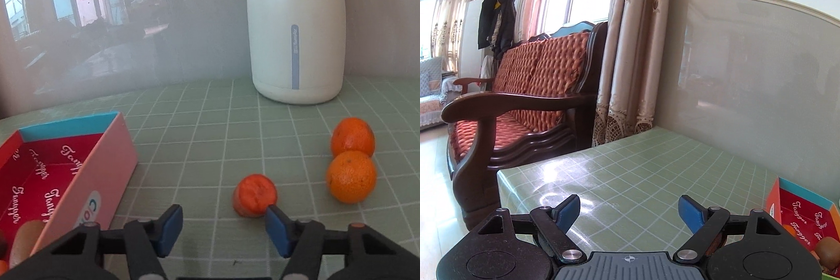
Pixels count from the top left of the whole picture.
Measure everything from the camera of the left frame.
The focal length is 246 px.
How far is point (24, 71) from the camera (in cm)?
42.2
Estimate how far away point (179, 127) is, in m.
0.28
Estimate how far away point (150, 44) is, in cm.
38.8
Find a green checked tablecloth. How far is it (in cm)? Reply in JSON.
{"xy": [197, 132], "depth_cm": 27.0}
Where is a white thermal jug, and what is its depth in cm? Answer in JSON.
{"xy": [296, 27], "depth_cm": 23.5}
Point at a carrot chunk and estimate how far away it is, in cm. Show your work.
Location: (255, 196)
Endpoints: (236, 212), (270, 180)
Apparent span = √((270 − 236)² + (212 − 180)²) = 47 px
Real span ≈ 3.3 cm
Distance from the camera = focal length × real span ÷ apparent span = 246 × 3.3 ÷ 47 = 17.3 cm
